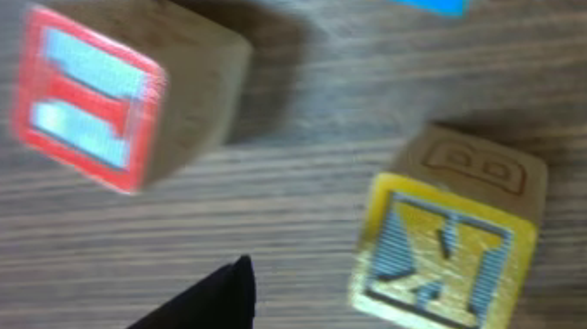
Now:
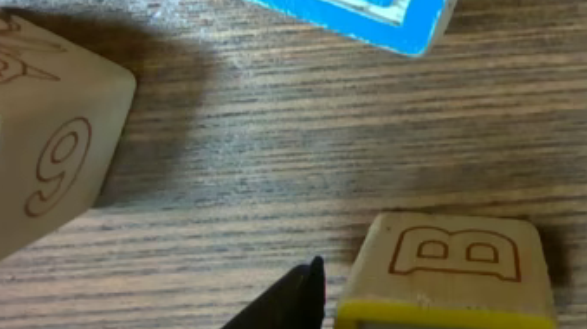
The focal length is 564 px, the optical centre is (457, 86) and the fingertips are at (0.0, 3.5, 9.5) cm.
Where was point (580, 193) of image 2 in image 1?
out of view
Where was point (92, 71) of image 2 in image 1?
[221, 39]
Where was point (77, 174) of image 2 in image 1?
[211, 116]
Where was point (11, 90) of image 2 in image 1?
[170, 52]
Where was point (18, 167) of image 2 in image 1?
[175, 107]
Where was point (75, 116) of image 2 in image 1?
[211, 72]
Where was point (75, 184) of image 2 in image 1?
[210, 124]
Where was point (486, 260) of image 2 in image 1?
[498, 176]
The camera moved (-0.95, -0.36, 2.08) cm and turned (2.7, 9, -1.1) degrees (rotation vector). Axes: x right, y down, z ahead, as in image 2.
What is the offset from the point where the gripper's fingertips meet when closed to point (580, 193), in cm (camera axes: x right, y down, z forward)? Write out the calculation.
Match in image 1: out of view, so can't triangulate
Depth: about 10.4 cm
Right of the camera = (x - centre x) * depth / focal length = (580 - 457) * 10.4 / 564 = 2.3 cm
Down from the camera = (y - centre y) * depth / focal length = (193 - 86) * 10.4 / 564 = 2.0 cm
From the fingertips = (right, down, depth) - fingertips = (2.3, 2.0, 10.4) - (0.0, 3.5, 9.5) = (2.3, -1.5, 0.9) cm
Is that point where the fingertips would close? maybe
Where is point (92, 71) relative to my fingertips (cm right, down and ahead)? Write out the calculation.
Match in image 1: (221, 39)
Lens distortion: small, but the shift is too small to rely on once the turn is undone
Depth: about 9.6 cm
Right of the camera = (x - centre x) * depth / focal length = (92 - 457) * 9.6 / 564 = -6.2 cm
Down from the camera = (y - centre y) * depth / focal length = (71 - 86) * 9.6 / 564 = -0.3 cm
From the fingertips = (right, down, depth) - fingertips = (-6.2, -0.3, 9.6) - (0.0, 3.5, 9.5) = (-6.2, -3.8, 0.1) cm
Is that point where the fingertips would close? no
